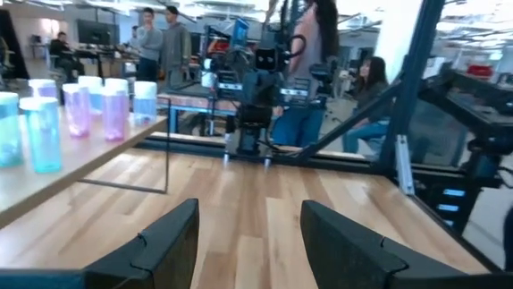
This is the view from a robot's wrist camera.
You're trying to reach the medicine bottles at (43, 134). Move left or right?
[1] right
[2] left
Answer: 2
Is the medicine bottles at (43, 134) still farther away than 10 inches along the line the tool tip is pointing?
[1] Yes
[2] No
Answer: 2
